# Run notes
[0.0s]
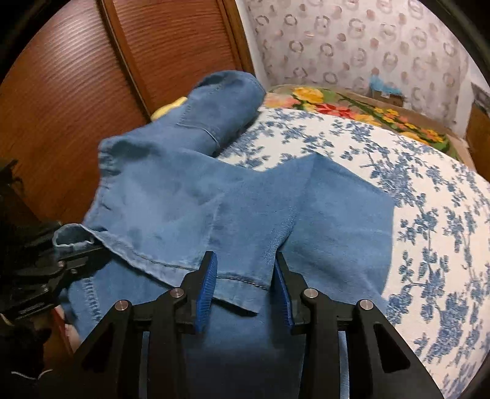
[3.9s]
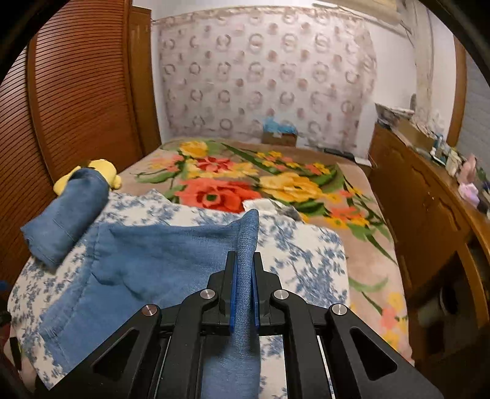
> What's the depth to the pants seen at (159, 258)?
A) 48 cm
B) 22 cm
B
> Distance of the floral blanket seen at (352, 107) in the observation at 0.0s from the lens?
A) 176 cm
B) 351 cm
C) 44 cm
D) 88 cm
D
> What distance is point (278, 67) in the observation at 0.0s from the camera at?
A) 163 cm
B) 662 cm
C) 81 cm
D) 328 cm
A
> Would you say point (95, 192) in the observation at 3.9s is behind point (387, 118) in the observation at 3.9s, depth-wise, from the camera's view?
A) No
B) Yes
A
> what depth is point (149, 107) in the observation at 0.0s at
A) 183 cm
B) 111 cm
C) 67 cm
C
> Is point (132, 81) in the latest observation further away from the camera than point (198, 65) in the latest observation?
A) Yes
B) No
B
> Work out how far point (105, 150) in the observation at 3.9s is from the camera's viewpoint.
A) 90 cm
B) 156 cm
A
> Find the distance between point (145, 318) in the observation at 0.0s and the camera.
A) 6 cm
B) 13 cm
A
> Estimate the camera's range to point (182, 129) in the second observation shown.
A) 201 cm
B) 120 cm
A
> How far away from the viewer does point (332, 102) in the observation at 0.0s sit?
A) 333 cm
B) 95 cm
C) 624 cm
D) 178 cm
B
